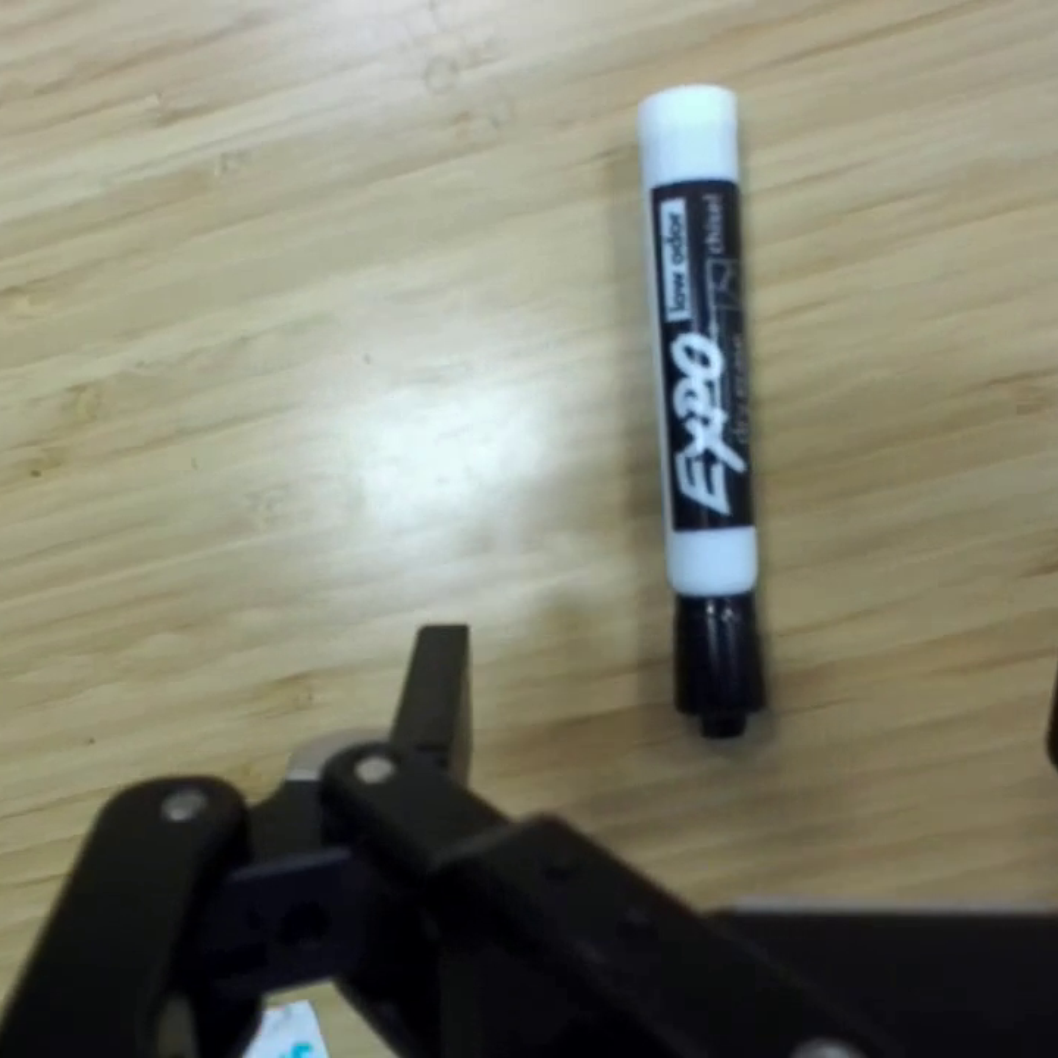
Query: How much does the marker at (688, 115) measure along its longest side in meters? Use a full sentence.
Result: At its longest, the marker at (688, 115) measures roughly 0.12 meters.
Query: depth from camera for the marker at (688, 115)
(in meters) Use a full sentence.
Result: The marker at (688, 115) appears at a camera distance of 0.20 meters.
